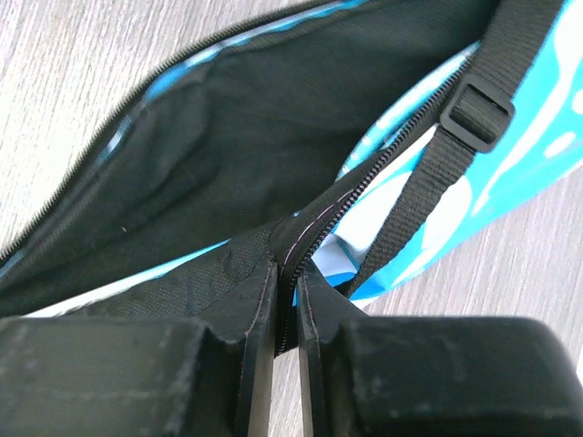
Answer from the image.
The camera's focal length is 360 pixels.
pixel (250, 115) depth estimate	247 millimeters.
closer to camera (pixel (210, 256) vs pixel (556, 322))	Pixel (210, 256).
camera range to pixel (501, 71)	131 millimeters.
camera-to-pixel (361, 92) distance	259 millimeters.
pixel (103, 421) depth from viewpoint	28 millimeters.
